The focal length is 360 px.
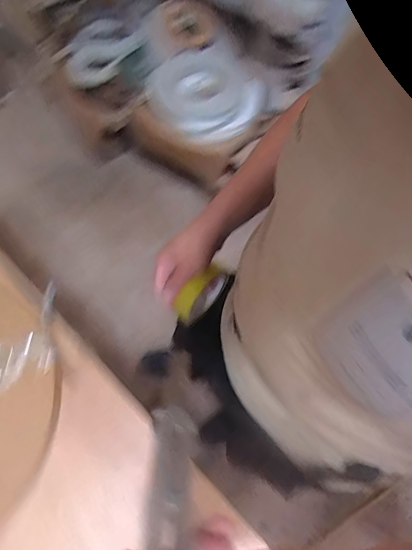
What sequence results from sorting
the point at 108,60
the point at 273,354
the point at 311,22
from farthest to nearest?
the point at 108,60
the point at 311,22
the point at 273,354

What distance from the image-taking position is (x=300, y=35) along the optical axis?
129.0 centimetres

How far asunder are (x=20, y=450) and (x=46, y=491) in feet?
0.151

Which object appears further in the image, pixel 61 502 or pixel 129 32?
pixel 129 32

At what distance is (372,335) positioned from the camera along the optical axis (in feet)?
0.666

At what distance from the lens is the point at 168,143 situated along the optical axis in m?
1.536

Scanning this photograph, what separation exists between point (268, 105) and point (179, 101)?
0.365m

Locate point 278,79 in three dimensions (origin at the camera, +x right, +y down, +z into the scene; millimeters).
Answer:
(292, -784, 1448)

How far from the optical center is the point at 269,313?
33.0 centimetres

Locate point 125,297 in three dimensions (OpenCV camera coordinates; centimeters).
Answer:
(-31.6, 8.7, 141.4)

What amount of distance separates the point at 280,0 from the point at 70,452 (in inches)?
59.15

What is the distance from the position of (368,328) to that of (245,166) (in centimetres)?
32.8

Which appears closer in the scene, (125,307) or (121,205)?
(125,307)

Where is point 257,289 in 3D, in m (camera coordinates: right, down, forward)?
(0.050, 0.014, 0.349)

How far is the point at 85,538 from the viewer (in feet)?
1.128

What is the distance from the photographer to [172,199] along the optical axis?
5.186 ft

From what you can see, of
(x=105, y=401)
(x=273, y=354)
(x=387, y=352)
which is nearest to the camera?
(x=387, y=352)

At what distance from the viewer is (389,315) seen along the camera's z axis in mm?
193

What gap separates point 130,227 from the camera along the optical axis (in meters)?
1.539

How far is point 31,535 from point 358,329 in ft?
1.134

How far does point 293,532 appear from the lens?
102.2 cm

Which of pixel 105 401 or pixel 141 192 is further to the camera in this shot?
pixel 141 192

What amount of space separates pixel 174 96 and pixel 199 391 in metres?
1.094
